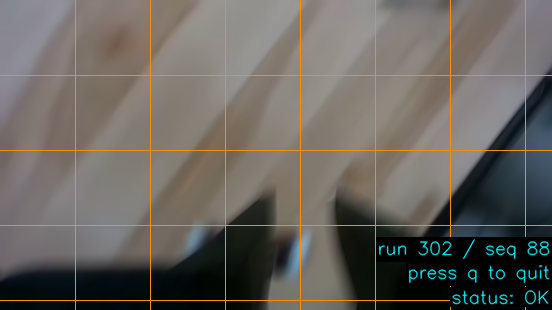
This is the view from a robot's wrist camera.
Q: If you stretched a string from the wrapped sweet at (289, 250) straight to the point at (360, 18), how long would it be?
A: Looks like 6.1 in.
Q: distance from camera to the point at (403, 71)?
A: About 7.5 in from the camera.
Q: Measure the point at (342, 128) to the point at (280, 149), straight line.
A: It's about 1.8 in.
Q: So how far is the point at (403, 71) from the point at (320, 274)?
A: I get 6.1 in.
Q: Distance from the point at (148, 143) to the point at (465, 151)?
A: It's about 9.1 in.
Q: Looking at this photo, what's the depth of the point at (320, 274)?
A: Close to 8.2 in.
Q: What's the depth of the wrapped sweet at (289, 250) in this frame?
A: Estimated at 7.3 in.
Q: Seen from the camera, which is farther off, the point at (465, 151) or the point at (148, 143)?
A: Probably the point at (465, 151).
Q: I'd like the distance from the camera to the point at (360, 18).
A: The camera is 6.8 in from the point at (360, 18).
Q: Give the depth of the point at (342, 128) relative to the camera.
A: 7.3 in, roughly.
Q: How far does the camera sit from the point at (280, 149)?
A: Approximately 7.0 in.
